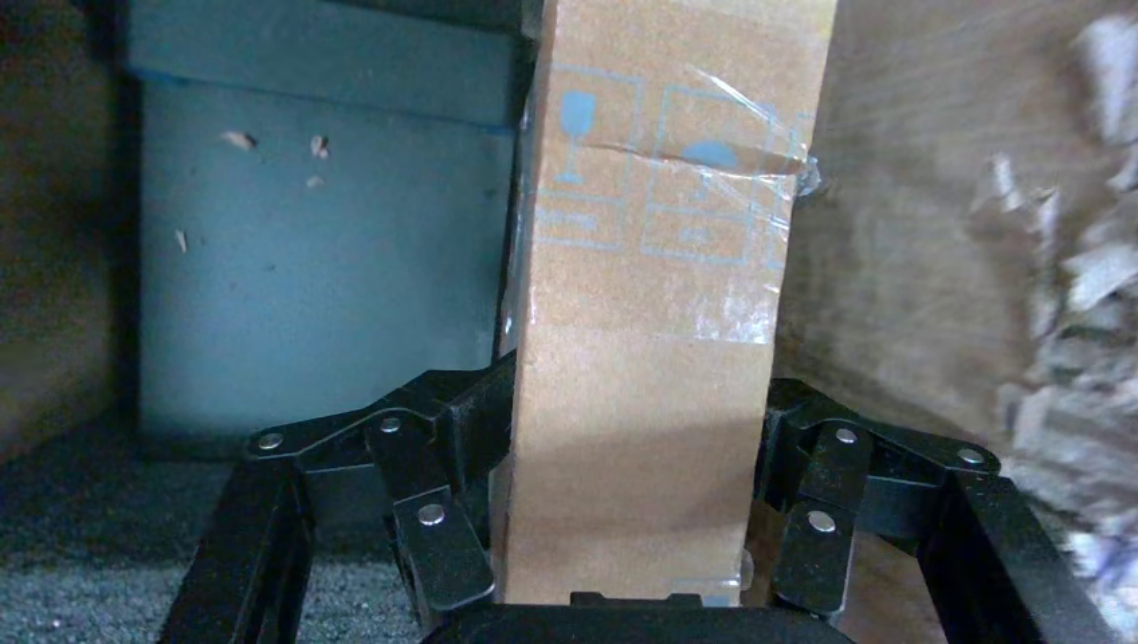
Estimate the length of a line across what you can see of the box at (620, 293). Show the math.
True size ~ 5.1 cm
Opposite edges: (524, 280), (775, 316)
Apparent size = sqrt((775 - 524)**2 + (316 - 280)**2) = 254 px
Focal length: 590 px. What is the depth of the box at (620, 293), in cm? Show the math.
Distance = focal length * true size / apparent size = 590 * 5.1 / 254 = 11.8 cm
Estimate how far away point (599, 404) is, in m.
0.12
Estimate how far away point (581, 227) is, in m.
0.11
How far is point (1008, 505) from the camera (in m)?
0.09
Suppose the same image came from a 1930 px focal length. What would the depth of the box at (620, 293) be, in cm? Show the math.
Distance = focal length * true size / apparent size = 1930 * 5.1 / 254 = 38.8 cm
